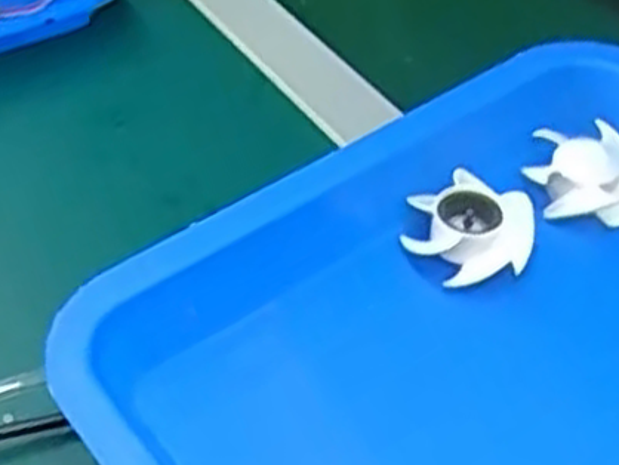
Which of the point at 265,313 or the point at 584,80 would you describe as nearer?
the point at 265,313

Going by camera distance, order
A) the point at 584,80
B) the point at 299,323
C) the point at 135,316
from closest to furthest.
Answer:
the point at 135,316, the point at 299,323, the point at 584,80

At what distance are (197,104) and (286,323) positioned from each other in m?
0.218

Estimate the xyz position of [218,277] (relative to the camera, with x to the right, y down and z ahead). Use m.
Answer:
(-0.030, 0.015, 0.346)

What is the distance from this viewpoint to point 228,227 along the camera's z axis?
0.346 meters

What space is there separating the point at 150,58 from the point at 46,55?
58mm

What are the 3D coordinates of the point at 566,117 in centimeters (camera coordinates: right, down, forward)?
(9.8, -4.4, 40.7)

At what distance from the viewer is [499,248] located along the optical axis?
36.8 centimetres

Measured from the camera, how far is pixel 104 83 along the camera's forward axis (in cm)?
54.9

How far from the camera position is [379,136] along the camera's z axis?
37.9 centimetres

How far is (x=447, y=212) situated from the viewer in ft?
1.235

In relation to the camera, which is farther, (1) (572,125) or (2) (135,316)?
(1) (572,125)

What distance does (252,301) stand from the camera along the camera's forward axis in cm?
35.6

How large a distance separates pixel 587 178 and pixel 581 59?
4.7cm

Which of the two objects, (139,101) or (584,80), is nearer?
(584,80)

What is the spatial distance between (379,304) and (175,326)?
75mm

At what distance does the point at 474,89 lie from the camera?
400 millimetres

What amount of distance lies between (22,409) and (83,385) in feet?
0.333

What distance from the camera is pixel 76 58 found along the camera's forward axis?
557 millimetres

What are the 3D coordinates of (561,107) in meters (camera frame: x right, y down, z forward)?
(0.096, -0.048, 0.406)

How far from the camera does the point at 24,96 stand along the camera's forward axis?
0.548 metres

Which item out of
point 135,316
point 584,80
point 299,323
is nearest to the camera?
point 135,316
